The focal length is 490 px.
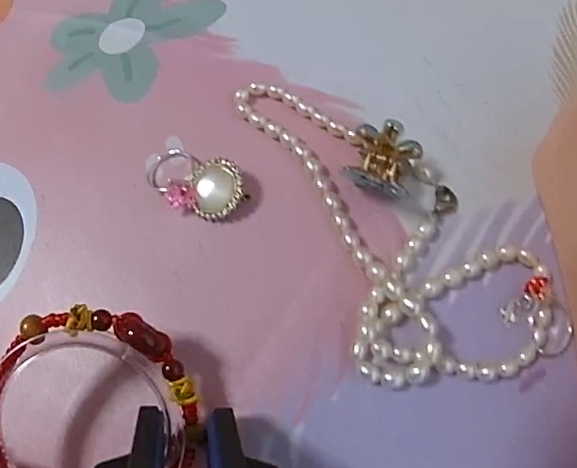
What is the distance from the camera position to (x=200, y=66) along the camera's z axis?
170 mm

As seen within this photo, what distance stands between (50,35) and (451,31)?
0.17 m

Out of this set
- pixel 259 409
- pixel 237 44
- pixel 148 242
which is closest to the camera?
pixel 259 409

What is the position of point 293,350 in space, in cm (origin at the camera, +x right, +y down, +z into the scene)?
(0.2, 3.2, 13.0)

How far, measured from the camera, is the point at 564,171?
0.12m

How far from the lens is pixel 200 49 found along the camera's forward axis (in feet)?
0.57

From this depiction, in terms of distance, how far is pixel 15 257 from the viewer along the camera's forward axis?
14.9 centimetres

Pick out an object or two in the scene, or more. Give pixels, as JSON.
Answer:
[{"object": "whole pearl necklace", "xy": [340, 220]}, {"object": "red bracelet", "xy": [6, 385]}]

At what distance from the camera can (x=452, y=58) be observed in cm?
16.3

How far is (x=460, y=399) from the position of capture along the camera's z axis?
4.80 inches

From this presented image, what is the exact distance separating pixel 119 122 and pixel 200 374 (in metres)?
0.10

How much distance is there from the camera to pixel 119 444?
123mm

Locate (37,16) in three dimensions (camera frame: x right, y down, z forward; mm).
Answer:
(-117, -114, 198)

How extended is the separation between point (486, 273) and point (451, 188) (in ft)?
0.09

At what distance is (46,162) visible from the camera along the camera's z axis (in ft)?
0.53

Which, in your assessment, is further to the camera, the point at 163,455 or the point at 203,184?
the point at 203,184

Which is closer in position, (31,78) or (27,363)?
(27,363)

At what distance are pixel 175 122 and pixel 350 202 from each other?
66mm
